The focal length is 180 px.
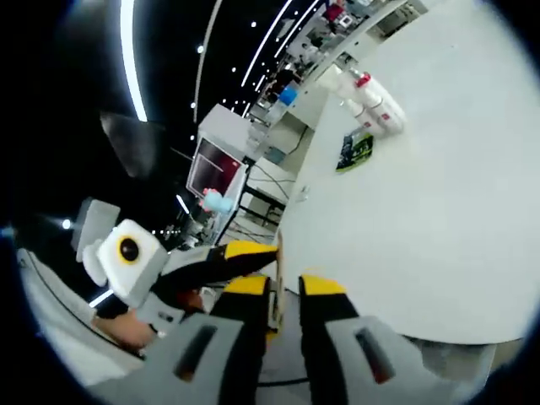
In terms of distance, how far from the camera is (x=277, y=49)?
13.889 feet

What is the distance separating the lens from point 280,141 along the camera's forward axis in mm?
3782

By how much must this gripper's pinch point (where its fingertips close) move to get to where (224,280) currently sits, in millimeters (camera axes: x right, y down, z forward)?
(-63, 20, 14)

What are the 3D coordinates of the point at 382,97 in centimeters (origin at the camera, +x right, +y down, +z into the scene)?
(19.3, -19.2, 25.9)

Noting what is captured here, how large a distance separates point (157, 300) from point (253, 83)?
6250 millimetres

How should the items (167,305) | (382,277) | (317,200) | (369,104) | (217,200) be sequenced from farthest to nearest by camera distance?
1. (217,200)
2. (317,200)
3. (369,104)
4. (382,277)
5. (167,305)

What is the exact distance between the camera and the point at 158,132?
1.536 feet

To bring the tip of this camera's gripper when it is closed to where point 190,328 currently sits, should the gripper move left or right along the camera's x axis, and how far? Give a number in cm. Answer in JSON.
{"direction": "left", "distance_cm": 4.6}

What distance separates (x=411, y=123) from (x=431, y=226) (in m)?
0.22

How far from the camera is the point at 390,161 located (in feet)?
0.94

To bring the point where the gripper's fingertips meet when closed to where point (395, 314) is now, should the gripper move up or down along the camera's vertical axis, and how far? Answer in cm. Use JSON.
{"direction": "down", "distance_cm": 8.6}

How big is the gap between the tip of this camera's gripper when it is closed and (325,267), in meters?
0.21

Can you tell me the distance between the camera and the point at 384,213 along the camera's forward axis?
0.25 metres

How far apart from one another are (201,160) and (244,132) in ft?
13.78

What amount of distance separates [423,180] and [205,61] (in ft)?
13.38

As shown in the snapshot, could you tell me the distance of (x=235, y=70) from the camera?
3.96m

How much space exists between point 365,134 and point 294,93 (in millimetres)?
2974

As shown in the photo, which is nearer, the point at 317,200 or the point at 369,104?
the point at 369,104

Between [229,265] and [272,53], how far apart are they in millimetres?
6387

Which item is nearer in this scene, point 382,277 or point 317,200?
point 382,277

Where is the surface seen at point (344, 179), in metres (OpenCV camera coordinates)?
(0.148, -0.043, 0.398)

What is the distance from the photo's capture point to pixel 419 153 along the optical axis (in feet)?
0.73

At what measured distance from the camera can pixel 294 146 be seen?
12.657 ft

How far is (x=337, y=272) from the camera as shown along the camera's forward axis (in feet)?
0.90

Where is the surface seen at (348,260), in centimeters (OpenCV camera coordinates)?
(11.2, 10.5, 26.9)

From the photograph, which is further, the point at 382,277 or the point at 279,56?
the point at 279,56

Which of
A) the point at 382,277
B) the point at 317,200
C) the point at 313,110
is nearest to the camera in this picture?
the point at 382,277
